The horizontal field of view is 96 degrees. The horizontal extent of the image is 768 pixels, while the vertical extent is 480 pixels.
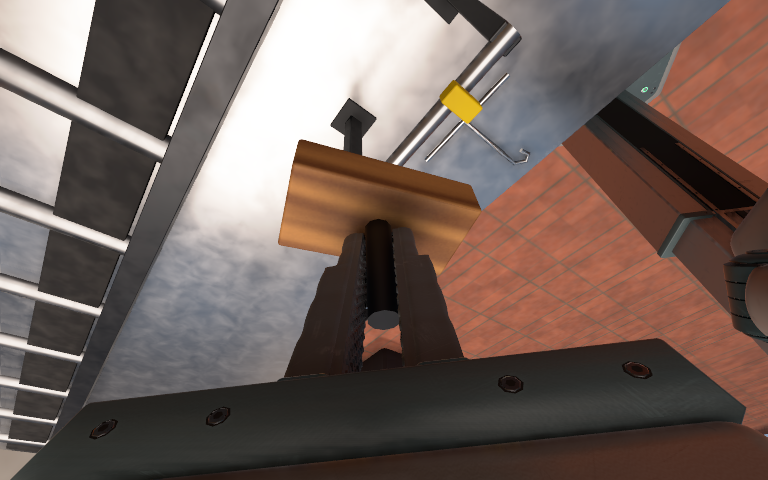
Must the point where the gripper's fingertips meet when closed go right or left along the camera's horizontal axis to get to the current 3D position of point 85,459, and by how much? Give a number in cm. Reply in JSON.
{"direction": "left", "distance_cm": 5.3}

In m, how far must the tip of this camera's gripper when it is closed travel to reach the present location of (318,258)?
0.669

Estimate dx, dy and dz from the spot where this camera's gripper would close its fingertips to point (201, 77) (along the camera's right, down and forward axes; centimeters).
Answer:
(-24.7, -22.7, 26.9)

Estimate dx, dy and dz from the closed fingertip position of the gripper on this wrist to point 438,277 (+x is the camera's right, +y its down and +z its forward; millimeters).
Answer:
(354, 236, 2050)

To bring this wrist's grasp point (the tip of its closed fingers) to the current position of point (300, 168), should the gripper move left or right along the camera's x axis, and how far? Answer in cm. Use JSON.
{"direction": "left", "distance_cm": 4.0}

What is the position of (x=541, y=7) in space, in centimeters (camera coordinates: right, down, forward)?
(23.4, -34.6, 52.1)

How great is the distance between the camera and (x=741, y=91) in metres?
1.520

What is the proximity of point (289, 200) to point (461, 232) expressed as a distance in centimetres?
10.3

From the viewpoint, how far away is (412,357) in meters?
0.096

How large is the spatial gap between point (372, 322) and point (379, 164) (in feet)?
0.301

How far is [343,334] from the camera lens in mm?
111

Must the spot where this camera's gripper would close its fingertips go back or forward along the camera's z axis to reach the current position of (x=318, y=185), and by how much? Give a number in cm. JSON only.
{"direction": "back", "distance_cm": 2.3}

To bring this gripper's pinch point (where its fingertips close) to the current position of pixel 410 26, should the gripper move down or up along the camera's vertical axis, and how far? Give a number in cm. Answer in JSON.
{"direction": "up", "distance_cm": 32.8}

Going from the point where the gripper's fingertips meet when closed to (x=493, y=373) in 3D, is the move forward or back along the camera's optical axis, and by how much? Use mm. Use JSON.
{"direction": "back", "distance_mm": 137}

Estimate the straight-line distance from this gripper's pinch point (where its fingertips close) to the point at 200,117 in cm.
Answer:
44.7

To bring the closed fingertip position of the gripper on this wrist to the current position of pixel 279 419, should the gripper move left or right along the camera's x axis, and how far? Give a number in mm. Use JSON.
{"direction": "left", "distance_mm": 18}

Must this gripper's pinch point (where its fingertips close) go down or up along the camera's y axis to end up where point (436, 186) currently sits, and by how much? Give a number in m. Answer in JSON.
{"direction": "up", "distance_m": 0.037}

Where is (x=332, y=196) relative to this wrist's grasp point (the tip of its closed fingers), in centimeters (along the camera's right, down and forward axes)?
(-2.6, -2.9, -1.8)

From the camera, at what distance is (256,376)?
1246mm

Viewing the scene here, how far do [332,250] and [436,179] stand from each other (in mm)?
78
